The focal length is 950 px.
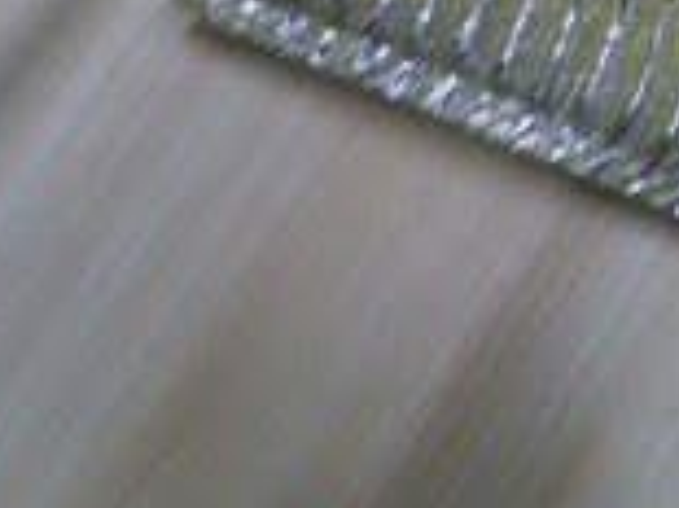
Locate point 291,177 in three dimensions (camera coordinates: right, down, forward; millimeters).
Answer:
(-8, -12, 146)

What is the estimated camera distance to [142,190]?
0.145 m

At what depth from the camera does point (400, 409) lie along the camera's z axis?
5.53 inches

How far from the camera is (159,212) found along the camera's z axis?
145 millimetres

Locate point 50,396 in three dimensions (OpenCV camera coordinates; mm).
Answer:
(-42, 20, 139)

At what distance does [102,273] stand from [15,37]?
42mm

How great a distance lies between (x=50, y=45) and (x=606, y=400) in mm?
101

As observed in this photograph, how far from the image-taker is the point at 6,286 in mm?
142

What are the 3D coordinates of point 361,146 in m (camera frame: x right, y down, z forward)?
(0.003, -0.017, 0.148)

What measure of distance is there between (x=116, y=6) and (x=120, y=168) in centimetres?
2.7

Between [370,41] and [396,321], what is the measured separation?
0.044 m

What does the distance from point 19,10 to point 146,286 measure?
0.165ft

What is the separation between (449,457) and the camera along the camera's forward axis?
140 mm

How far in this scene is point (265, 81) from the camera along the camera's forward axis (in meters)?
0.149

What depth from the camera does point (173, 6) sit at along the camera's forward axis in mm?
151

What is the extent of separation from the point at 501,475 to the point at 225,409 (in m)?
0.040

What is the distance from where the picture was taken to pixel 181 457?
13.8cm

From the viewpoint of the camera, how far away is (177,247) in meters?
0.144
